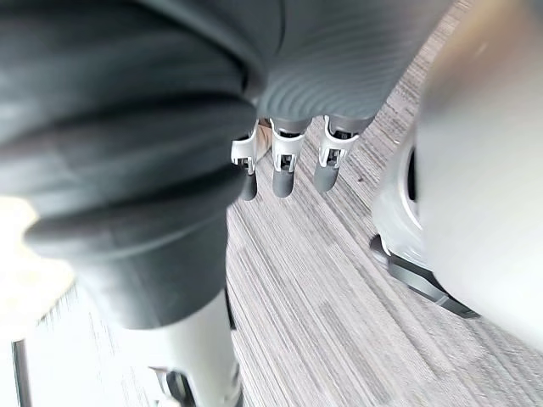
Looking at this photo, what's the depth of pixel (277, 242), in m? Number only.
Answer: 0.718
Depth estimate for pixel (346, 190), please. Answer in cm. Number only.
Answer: 64.1
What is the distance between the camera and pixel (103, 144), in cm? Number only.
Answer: 4.9
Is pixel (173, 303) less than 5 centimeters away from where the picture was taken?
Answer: no
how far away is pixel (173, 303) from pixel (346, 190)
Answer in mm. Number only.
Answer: 621
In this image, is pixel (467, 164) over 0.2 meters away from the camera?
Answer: no
